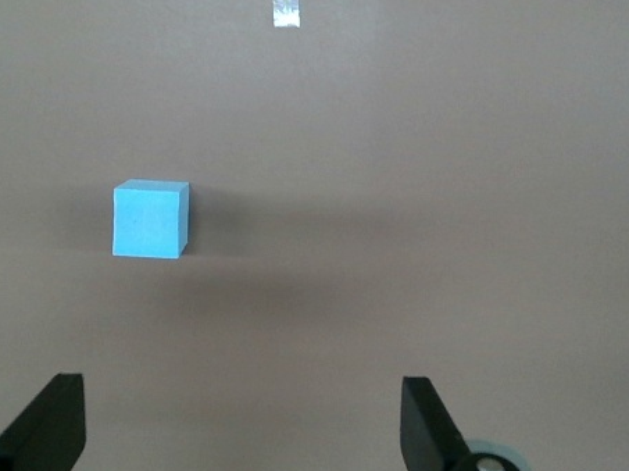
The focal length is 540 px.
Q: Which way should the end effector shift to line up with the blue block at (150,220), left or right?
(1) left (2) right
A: 1
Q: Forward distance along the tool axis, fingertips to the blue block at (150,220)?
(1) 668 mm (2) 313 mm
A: 2
